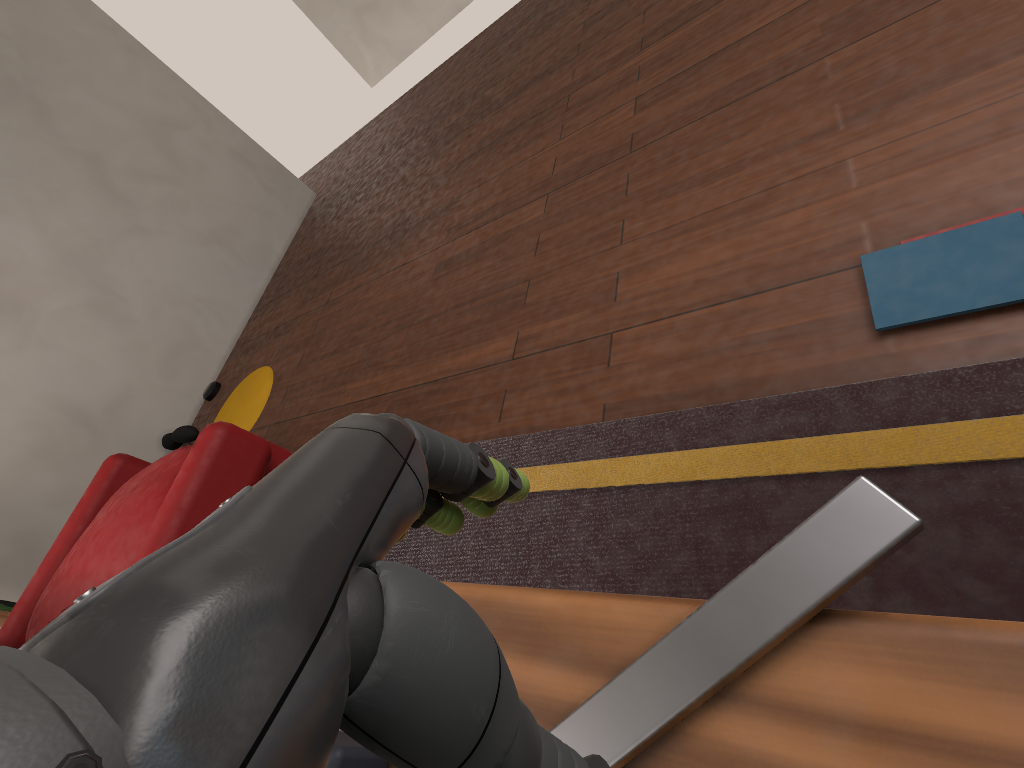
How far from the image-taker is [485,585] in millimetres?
470

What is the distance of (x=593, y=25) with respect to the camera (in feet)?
9.79

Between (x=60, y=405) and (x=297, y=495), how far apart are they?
4321 millimetres

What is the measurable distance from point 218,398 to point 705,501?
3729 mm

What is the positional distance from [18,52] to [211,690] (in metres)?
5.29

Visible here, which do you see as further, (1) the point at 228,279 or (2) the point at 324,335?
(1) the point at 228,279

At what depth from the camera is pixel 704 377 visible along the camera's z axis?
4.415 ft

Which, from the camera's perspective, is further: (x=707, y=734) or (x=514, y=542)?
(x=514, y=542)

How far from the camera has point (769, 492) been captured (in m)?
1.09

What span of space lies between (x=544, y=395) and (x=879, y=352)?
90.3cm

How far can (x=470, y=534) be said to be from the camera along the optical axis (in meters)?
1.55

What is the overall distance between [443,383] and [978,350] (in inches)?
63.32

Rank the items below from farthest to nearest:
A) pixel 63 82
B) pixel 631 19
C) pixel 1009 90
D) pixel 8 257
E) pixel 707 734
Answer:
pixel 63 82, pixel 8 257, pixel 631 19, pixel 1009 90, pixel 707 734

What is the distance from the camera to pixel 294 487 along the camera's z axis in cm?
10.0

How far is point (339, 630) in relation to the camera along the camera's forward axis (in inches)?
3.15

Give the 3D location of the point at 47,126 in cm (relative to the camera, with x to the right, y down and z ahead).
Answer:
(-320.4, -177.6, 353.1)

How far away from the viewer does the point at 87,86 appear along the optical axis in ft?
12.35

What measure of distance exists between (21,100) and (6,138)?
12.52 inches

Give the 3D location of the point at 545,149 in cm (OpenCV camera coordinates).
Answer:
(16.8, -117.6, 256.6)

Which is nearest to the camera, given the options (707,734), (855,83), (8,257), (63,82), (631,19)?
(707,734)

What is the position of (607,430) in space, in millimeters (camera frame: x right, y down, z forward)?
(267, 130, 1431)

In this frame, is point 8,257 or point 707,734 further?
point 8,257

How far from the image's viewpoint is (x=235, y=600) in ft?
0.23
